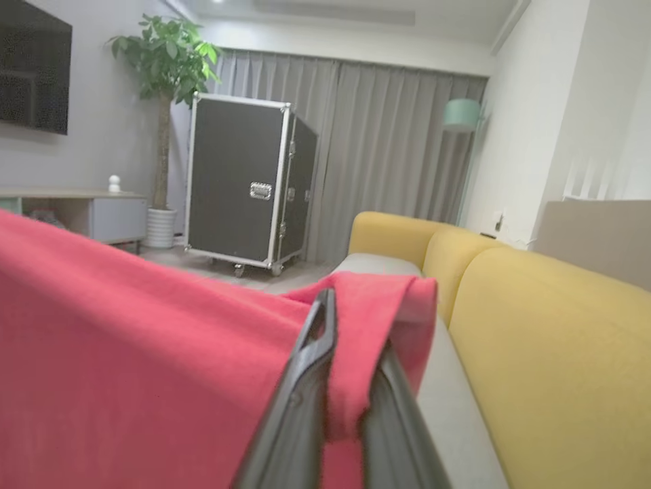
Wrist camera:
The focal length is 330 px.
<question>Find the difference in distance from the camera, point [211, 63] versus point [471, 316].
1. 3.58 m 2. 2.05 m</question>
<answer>2</answer>
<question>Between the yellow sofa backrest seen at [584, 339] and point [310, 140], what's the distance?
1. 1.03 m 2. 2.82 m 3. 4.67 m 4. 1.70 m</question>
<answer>2</answer>
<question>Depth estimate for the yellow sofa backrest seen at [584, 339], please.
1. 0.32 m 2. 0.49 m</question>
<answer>2</answer>
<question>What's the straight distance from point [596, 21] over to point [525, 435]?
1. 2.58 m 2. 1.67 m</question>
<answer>2</answer>
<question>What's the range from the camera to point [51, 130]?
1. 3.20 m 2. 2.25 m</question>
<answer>2</answer>
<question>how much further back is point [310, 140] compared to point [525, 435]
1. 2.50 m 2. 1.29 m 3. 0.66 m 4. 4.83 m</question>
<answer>1</answer>
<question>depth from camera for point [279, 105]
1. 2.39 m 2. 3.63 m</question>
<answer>1</answer>
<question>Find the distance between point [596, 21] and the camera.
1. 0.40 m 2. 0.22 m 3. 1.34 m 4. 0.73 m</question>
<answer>3</answer>
